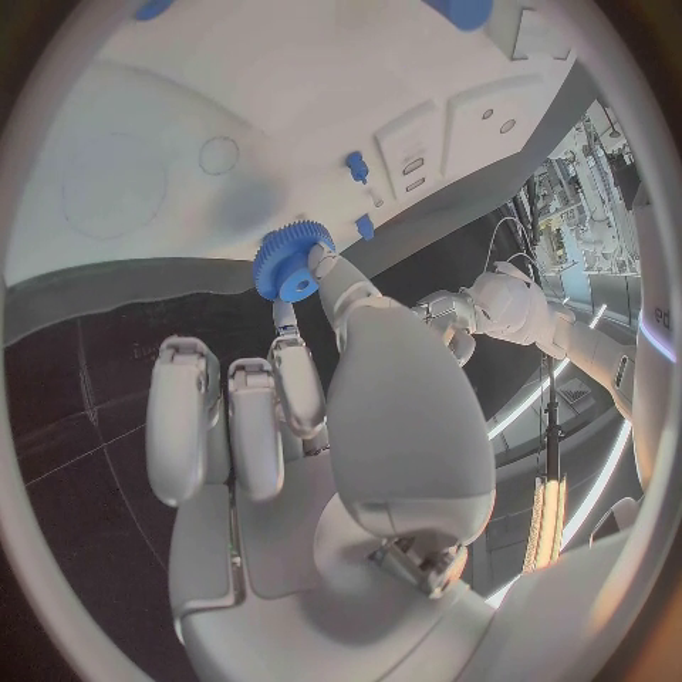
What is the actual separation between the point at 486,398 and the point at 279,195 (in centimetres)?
146.1

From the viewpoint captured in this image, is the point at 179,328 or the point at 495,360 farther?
the point at 495,360

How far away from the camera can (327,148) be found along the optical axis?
0.365ft

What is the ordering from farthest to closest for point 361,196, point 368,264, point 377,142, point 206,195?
point 368,264, point 361,196, point 377,142, point 206,195

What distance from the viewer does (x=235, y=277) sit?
0.226 m

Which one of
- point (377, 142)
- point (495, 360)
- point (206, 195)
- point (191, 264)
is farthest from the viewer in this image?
point (495, 360)

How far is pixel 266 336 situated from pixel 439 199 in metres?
0.799

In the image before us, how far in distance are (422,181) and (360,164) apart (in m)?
0.109

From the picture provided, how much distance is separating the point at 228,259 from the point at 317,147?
129mm

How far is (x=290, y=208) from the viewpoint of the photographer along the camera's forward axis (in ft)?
0.515

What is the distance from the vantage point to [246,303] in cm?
80.9

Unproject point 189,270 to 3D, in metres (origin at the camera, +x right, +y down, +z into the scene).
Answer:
(-0.144, -0.056, 0.155)

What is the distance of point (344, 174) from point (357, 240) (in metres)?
0.168

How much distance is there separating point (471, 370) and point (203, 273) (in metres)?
1.296

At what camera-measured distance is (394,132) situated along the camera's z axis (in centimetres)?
10.7

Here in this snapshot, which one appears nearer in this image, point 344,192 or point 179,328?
point 344,192

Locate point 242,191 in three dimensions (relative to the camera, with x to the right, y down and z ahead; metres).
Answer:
(-0.065, -0.085, 0.111)

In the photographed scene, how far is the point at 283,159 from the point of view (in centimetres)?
10.5

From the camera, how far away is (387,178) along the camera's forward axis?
0.171m

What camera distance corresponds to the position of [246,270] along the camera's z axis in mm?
225

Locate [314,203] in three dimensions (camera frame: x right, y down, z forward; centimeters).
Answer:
(-1.9, -10.7, 16.8)

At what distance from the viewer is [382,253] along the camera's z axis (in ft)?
1.504

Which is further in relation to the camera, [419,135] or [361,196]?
[361,196]
